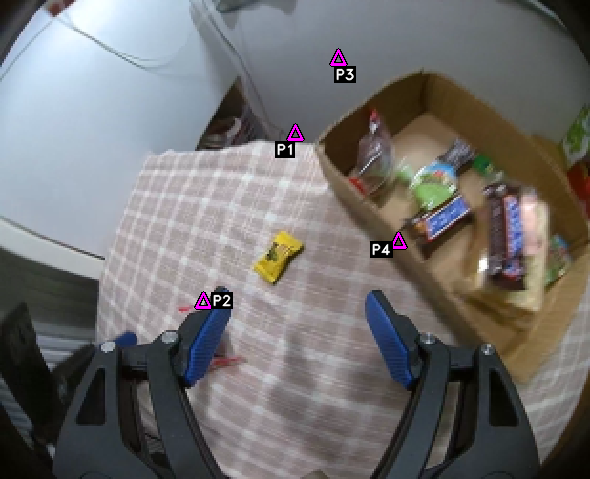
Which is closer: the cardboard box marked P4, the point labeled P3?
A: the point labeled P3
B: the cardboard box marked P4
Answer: B
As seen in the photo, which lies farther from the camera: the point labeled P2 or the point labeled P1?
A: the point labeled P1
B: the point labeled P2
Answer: A
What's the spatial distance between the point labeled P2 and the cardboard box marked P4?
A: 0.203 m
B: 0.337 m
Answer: A
